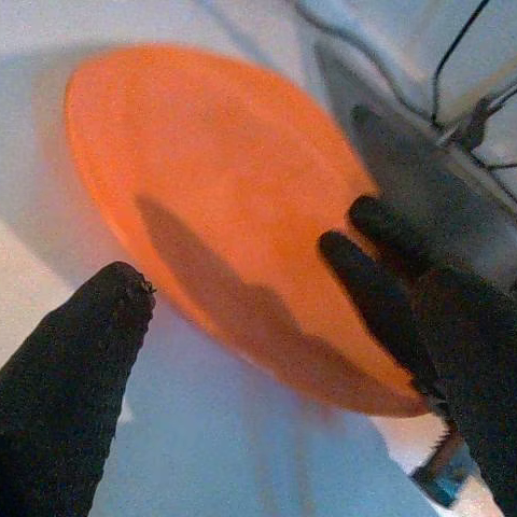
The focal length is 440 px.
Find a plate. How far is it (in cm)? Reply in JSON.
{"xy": [217, 184], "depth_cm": 21.7}
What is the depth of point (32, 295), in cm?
13.6
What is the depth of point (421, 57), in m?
0.584
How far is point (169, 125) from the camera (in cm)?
21.3
